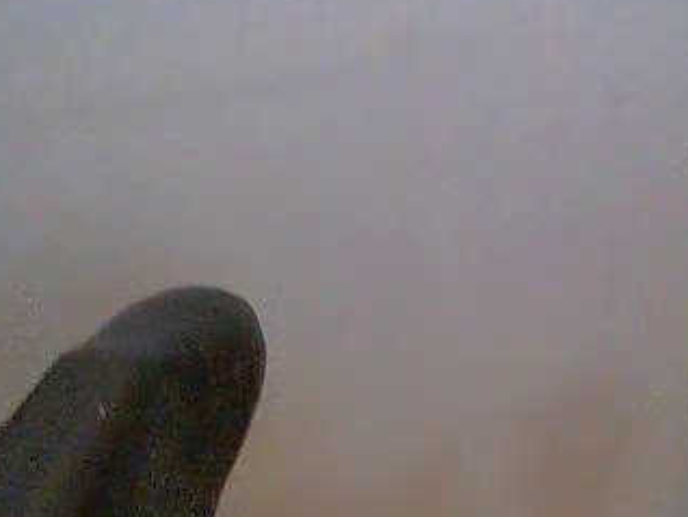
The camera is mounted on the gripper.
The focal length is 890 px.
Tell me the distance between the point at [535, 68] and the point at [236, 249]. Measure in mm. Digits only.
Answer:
223
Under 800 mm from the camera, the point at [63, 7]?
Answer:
Yes
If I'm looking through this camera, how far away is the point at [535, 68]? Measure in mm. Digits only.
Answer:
542
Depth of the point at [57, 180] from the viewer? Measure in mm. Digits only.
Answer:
540
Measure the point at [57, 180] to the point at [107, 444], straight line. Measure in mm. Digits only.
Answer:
495
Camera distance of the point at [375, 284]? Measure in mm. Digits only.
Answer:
610
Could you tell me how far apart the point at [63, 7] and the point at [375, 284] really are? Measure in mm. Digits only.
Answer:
257
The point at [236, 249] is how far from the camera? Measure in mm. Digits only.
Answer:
581
